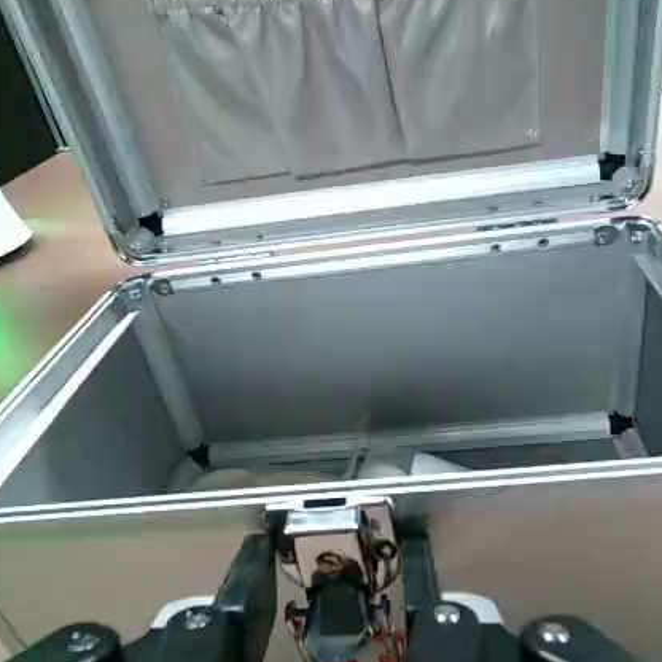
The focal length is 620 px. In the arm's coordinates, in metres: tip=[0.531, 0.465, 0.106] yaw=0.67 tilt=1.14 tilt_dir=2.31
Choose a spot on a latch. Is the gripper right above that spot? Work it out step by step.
Latch: at (339, 610)
Going straight down, the gripper lands at: (339, 563)
Offset right in the picture ≈ 0.000 m
Offset up in the picture ≈ -0.013 m
Picture right, in the arm's axes = (cos(yaw), sin(yaw)) = (cos(0.67), sin(0.67)) = (0.784, 0.621)
Picture up, in the arm's axes = (-sin(yaw), cos(yaw)) = (-0.621, 0.784)
Move = offset right × picture right + offset up × picture up = 0.000 × (0.784, 0.621) + (-0.013) × (-0.621, 0.784) = (0.008, -0.010) m
Goal = tip + move = (0.531, 0.465) + (0.008, -0.010) = (0.539, 0.455) m
Length of the move = √(0.008² + (-0.010)²) = 0.013 m
Lined up (within 0.02 m)? 0.013 < 0.02, so yes
